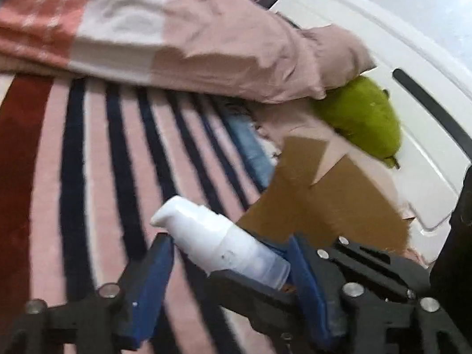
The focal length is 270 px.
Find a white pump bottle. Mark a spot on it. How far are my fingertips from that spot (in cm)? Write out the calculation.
Where the fingertips would meet: pixel (230, 238), depth ≈ 13.1 cm
White pump bottle: pixel (223, 248), depth ≈ 12.2 cm
Ahead = object depth − fingertip depth = 12.2 − 13.1 = -0.9 cm
Right of the fingertips ≈ -0.3 cm
Down from the fingertips ≈ 0.3 cm
Straight-line distance = √(ahead² + right² + down²) = √((-0.9)² + (-0.3)² + 0.3²) = 1.0 cm
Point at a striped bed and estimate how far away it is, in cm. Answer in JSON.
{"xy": [10, 178], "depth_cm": 22.7}
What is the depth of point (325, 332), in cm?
6.5
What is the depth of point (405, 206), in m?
0.74
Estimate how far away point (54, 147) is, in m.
0.30
